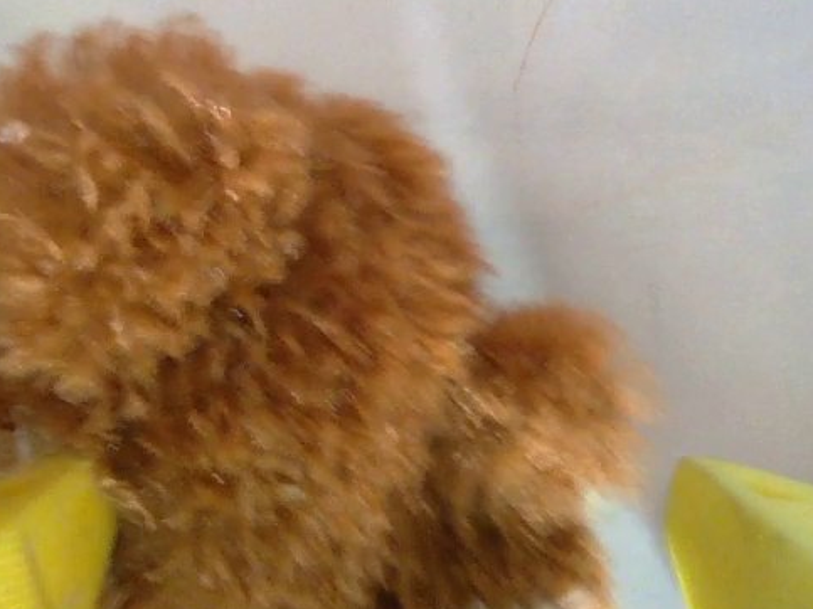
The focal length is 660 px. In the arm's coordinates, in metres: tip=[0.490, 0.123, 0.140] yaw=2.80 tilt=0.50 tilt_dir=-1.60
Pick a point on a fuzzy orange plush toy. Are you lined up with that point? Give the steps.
Fuzzy orange plush toy: at (201, 266)
Going straight down, the gripper lands at: (391, 490)
Offset right in the picture ≈ -0.022 m
Offset up in the picture ≈ 0.032 m
Picture right, in the arm's axes = (cos(yaw), sin(yaw)) = (cos(2.80), sin(2.80)) = (-0.942, 0.335)
Picture up, in the arm's axes = (-sin(yaw), cos(yaw)) = (-0.335, -0.942)
Move = offset right × picture right + offset up × picture up = -0.022 × (-0.942, 0.335) + 0.032 × (-0.335, -0.942) = (0.010, -0.038) m
Goal = tip + move = (0.490, 0.123) + (0.010, -0.038) = (0.500, 0.085) m
Length of the move = √(0.010² + (-0.038)²) = 0.039 m
Lined up (within 0.02 m)? 0.039 ≥ 0.02, so no
